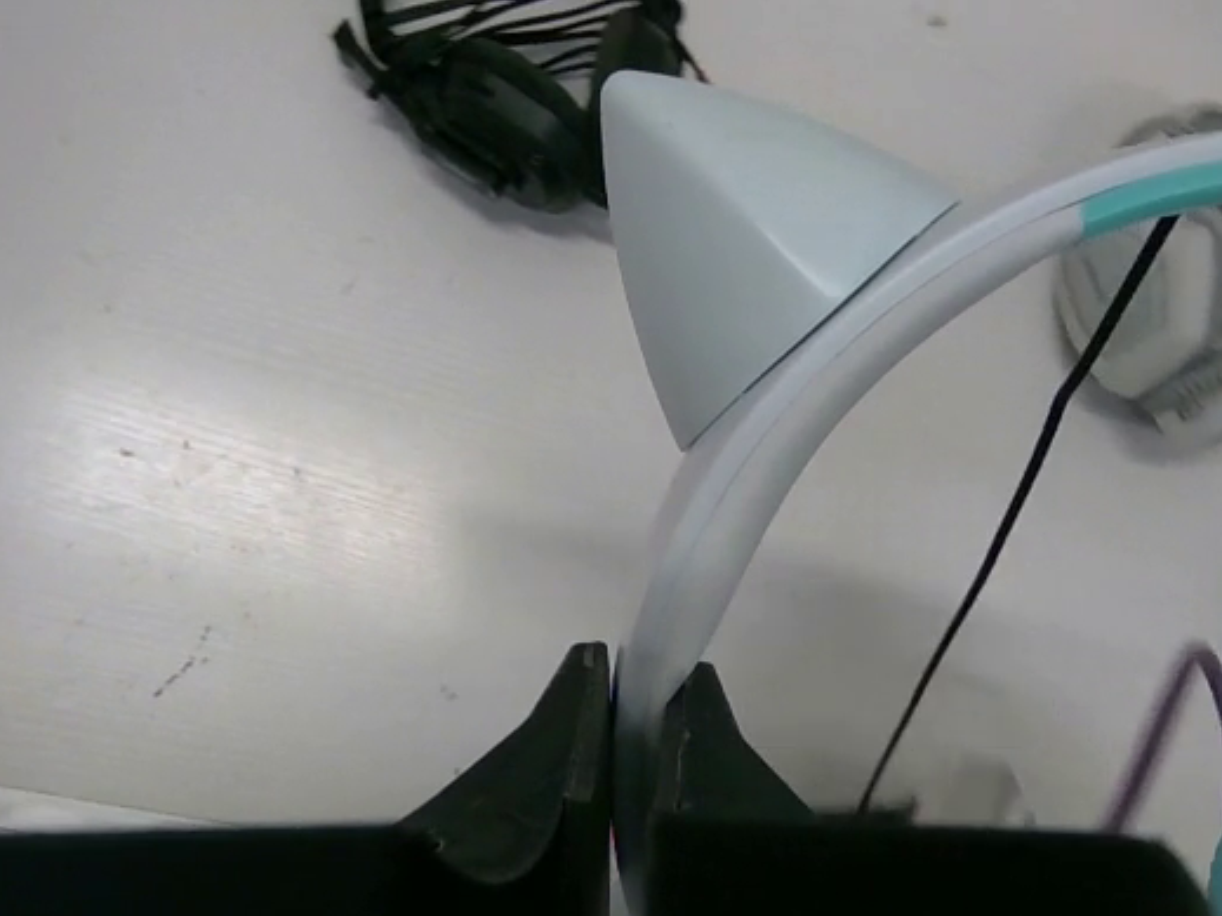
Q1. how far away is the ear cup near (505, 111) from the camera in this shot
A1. 0.426 m

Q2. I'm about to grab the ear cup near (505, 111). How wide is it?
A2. 0.050 m

